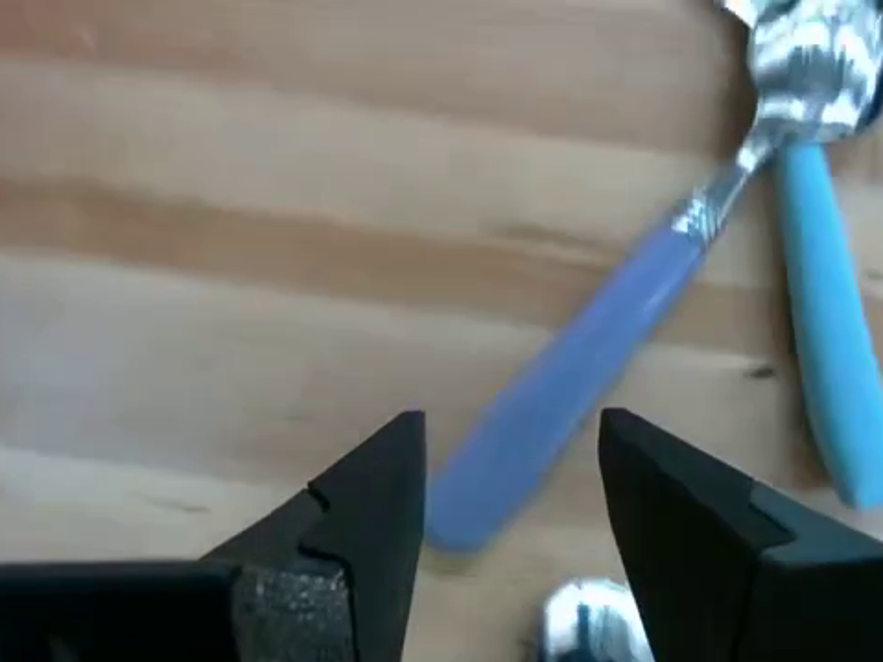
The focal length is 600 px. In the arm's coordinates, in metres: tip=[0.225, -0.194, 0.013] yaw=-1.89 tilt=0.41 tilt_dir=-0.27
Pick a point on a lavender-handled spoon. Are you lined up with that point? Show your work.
Lavender-handled spoon: at (598, 351)
Where the gripper would land: (508, 420)
Gap right in the picture ≈ 0.020 m
Gap up in the picture ≈ 0.016 m
Picture right, in the arm's axes = (cos(yaw), sin(yaw)) = (cos(-1.89), sin(-1.89)) = (-0.314, -0.949)
Picture up, in the arm's axes = (-sin(yaw), cos(yaw)) = (0.949, -0.314)
Move = gap right · picture right + gap up · picture up = 0.020 · (-0.314, -0.949) + 0.016 · (0.949, -0.314) = (0.009, -0.024) m
Goal = tip + move = (0.225, -0.194) + (0.009, -0.024) = (0.234, -0.218) m
Length of the move = √(0.009² + (-0.024)²) = 0.026 m
Lined up (within 0.02 m)? 0.026 ≥ 0.02, so no
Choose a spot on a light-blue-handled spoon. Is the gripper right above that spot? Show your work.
Light-blue-handled spoon: at (826, 351)
Where the gripper would land: (508, 420)
Gap right in the picture ≈ 0.072 m
Gap up in the picture ≈ 0.016 m
Picture right, in the arm's axes = (cos(yaw), sin(yaw)) = (cos(-1.89), sin(-1.89)) = (-0.314, -0.949)
Picture up, in the arm's axes = (-sin(yaw), cos(yaw)) = (0.949, -0.314)
Move = gap right · picture right + gap up · picture up = 0.072 · (-0.314, -0.949) + 0.016 · (0.949, -0.314) = (-0.007, -0.073) m
Goal = tip + move = (0.225, -0.194) + (-0.007, -0.073) = (0.218, -0.267) m
Length of the move = √((-0.007)² + (-0.073)²) = 0.073 m
Lined up (within 0.02 m)? 0.073 ≥ 0.02, so no
